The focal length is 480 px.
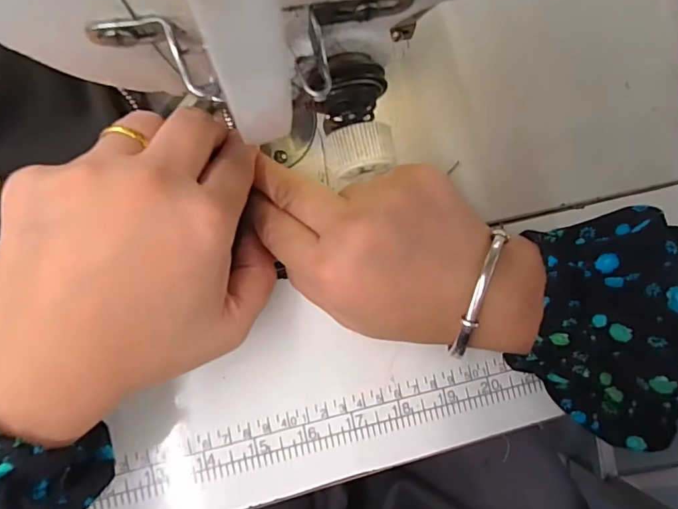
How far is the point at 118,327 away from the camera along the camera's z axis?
18.2 cm

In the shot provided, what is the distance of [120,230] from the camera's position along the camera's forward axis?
18.0cm

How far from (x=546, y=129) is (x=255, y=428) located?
0.235 meters

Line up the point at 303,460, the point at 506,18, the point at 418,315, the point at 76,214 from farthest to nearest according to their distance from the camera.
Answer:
the point at 506,18 > the point at 303,460 > the point at 418,315 > the point at 76,214

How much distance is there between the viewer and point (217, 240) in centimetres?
19.4

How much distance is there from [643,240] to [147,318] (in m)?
0.208

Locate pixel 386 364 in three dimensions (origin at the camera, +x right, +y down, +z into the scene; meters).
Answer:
(0.026, 0.059, 0.260)

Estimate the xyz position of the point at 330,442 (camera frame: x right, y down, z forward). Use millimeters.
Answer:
(-4, 99, 255)

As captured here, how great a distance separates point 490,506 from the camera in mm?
396

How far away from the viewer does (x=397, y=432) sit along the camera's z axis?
0.257 m

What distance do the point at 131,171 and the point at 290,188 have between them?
0.228 ft

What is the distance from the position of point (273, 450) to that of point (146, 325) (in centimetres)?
10.7

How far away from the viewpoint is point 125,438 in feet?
0.829

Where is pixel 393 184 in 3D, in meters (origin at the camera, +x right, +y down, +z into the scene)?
(0.024, -0.030, 0.208)

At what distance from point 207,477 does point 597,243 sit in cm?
22.3

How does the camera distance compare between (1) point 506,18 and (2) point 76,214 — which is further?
(1) point 506,18

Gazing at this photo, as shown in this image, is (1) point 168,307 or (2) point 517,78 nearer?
(1) point 168,307

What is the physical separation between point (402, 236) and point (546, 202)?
0.119 m

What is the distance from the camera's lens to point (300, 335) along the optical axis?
0.259 meters

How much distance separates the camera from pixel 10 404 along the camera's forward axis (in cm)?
17.0

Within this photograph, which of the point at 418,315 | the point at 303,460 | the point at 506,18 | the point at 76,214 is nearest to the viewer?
the point at 76,214

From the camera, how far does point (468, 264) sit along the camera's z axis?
20.7 centimetres

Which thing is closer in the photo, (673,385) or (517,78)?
(673,385)
